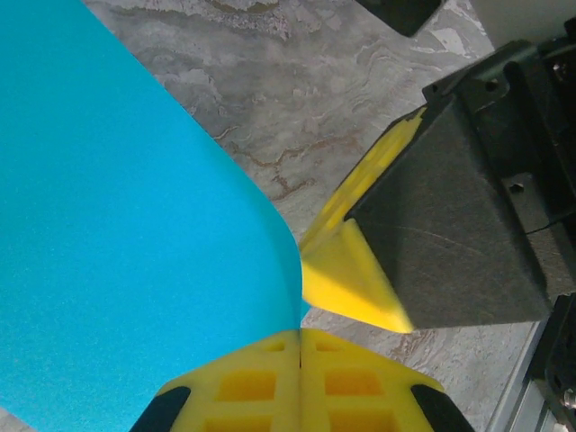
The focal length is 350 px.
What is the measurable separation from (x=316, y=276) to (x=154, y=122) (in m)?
0.087

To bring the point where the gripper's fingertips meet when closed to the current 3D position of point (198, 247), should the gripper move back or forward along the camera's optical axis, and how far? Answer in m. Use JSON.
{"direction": "forward", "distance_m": 0.046}

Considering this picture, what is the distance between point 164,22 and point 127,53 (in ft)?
0.077

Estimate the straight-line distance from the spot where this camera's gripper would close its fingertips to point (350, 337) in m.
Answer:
0.087

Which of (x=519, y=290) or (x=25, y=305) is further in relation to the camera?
(x=25, y=305)

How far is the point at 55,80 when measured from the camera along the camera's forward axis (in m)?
0.122

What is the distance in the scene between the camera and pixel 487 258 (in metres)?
0.086

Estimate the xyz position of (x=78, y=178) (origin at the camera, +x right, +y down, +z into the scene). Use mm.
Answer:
(-74, -13, 121)

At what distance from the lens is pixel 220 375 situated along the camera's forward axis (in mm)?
68

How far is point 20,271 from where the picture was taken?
0.110 meters

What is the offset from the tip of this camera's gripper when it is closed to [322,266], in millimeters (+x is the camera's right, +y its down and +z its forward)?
(7, -21, 8)

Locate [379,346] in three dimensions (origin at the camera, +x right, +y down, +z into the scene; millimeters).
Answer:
(44, 67, 180)

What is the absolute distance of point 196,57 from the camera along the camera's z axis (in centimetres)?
15.1

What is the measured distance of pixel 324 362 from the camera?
72 millimetres

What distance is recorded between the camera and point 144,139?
0.439 feet

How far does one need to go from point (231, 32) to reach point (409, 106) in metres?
0.117

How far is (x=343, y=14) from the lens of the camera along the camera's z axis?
0.659 feet

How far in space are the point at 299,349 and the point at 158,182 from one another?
8.8 cm

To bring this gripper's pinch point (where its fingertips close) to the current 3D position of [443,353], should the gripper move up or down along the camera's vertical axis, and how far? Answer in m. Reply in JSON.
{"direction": "down", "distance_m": 0.044}

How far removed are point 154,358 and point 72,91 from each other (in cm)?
9.9

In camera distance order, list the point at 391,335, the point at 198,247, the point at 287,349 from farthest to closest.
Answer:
the point at 391,335 > the point at 198,247 > the point at 287,349

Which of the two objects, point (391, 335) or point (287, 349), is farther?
point (391, 335)

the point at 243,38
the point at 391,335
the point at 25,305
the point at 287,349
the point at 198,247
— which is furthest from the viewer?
the point at 391,335

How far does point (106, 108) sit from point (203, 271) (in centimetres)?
7.0

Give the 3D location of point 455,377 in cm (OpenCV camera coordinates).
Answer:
(9.6, 9.5, 20.7)

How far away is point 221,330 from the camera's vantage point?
5.46 inches
